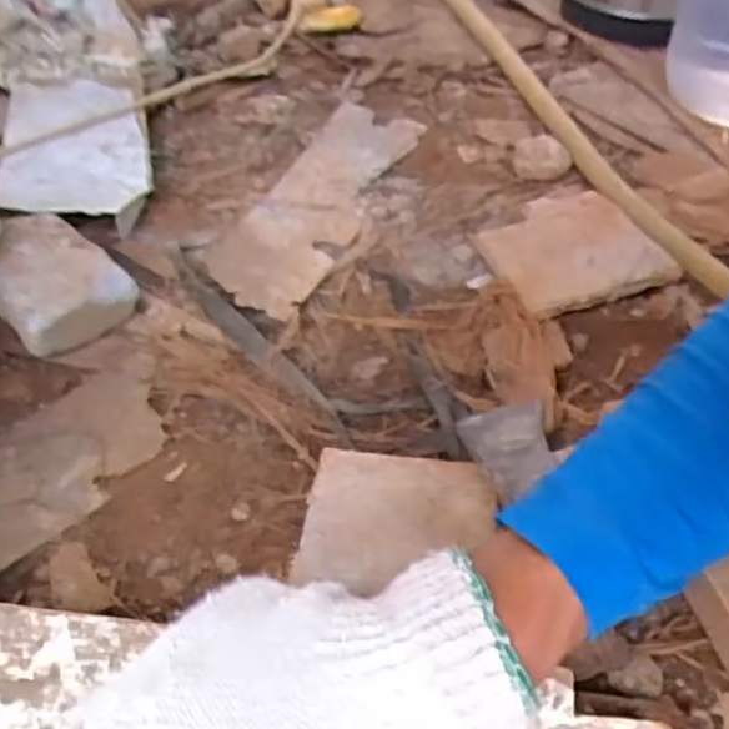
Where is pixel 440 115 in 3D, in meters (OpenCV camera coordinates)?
(0.068, -0.225, 0.761)

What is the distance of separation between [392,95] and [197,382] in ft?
1.257

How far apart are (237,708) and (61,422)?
1.040ft

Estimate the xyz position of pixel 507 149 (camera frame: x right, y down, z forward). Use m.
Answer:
(0.119, -0.180, 0.704)

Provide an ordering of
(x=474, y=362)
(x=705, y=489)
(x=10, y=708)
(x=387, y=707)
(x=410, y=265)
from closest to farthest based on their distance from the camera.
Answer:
(x=387, y=707)
(x=705, y=489)
(x=10, y=708)
(x=474, y=362)
(x=410, y=265)

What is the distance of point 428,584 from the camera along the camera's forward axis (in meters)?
0.274

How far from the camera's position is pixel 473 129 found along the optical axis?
2.430 feet

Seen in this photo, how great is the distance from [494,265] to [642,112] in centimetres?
22.3

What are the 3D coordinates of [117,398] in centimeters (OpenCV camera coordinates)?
(-15.8, 2.2, 53.3)

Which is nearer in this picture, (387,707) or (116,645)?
(387,707)

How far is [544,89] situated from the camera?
752 mm

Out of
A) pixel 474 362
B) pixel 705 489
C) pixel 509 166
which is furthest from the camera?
pixel 509 166

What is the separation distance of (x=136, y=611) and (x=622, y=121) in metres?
0.552

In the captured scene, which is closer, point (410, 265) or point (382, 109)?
point (410, 265)

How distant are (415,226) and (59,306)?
0.270 m

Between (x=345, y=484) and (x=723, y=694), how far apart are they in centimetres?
21.8

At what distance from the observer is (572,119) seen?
74.1 cm

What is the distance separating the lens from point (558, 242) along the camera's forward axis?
61.7 cm

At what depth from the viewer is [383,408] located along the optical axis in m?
0.521

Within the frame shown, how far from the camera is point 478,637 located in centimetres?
25.1

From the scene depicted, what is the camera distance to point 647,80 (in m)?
0.756

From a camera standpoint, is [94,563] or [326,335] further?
[326,335]

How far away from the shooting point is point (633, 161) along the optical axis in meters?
0.693
